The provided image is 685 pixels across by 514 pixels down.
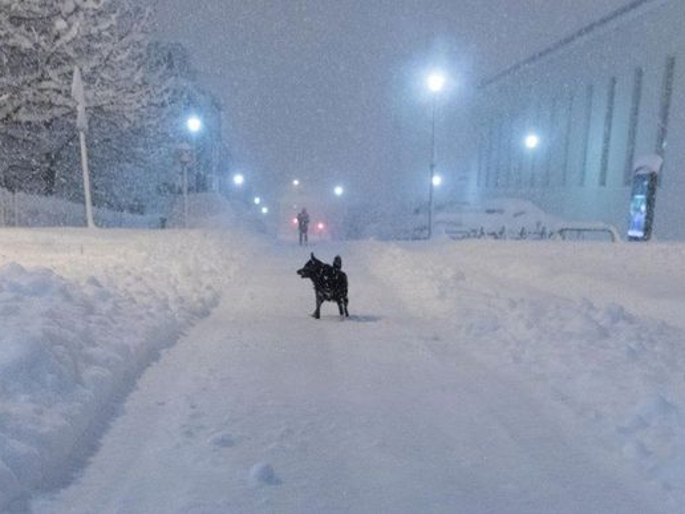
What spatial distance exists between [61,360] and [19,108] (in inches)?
800

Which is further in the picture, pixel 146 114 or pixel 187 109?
pixel 187 109

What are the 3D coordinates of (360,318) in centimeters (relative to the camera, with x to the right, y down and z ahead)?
(28, 97, 898)

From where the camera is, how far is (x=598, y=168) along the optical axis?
151 ft

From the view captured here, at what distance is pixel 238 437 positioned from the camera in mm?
4229

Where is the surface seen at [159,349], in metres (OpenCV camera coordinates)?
(-2.17, 1.11, 6.72)

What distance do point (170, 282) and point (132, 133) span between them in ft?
78.2

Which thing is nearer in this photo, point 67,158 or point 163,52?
point 67,158

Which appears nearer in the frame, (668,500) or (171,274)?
(668,500)

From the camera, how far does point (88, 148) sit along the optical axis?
28.5 meters

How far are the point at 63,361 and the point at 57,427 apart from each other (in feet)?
3.46

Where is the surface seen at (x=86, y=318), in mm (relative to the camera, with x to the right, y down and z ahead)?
(-2906, 694, 6412)

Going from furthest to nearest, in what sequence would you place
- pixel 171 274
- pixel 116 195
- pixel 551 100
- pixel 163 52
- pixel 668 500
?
pixel 551 100 → pixel 163 52 → pixel 116 195 → pixel 171 274 → pixel 668 500

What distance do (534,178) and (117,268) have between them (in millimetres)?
56302

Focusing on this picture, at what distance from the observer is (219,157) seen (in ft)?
235

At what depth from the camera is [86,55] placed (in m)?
21.9

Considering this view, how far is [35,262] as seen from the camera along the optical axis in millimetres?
10520

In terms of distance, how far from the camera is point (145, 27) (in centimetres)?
2573

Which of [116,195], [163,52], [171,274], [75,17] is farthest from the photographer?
[163,52]

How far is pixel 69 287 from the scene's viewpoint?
23.7ft

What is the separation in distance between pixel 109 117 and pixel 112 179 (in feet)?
28.1

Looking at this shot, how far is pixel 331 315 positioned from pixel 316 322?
2.00 feet

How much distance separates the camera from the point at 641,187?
26.5 m
